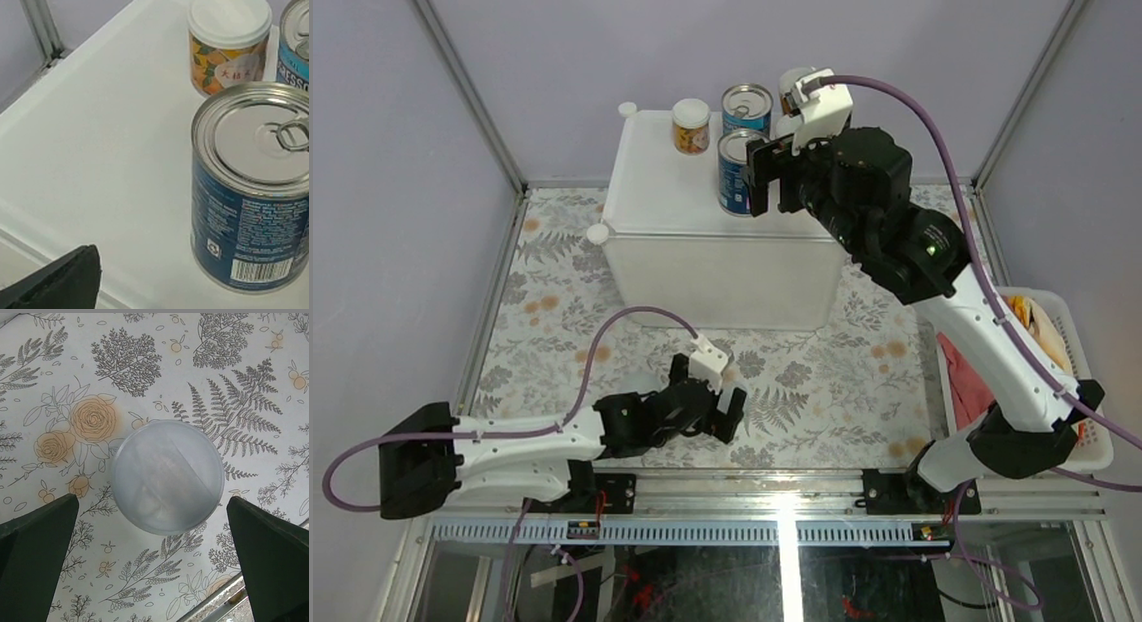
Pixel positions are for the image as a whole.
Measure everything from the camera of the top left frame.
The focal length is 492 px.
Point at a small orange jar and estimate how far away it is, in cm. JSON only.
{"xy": [229, 40], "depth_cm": 36.8}
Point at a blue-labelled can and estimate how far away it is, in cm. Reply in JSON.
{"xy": [266, 190], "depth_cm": 24.7}
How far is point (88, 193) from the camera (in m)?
0.37
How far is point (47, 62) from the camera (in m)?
0.93
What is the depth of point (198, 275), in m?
0.33
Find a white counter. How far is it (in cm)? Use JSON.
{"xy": [92, 153], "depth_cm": 38.7}
